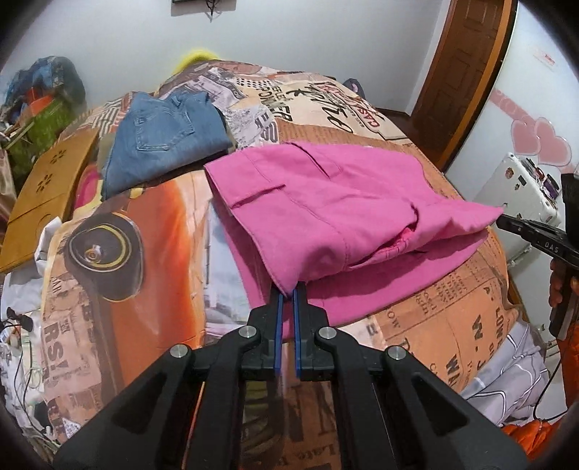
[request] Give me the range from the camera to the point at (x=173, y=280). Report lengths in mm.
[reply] About 196 mm
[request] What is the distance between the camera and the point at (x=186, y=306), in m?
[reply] About 0.176 m
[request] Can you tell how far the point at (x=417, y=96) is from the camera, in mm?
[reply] About 1750 mm
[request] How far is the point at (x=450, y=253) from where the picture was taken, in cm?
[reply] About 17.8 cm
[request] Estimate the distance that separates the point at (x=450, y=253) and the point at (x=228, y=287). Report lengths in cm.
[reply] About 21.1 cm
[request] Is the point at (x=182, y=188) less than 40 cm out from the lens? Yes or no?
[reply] Yes
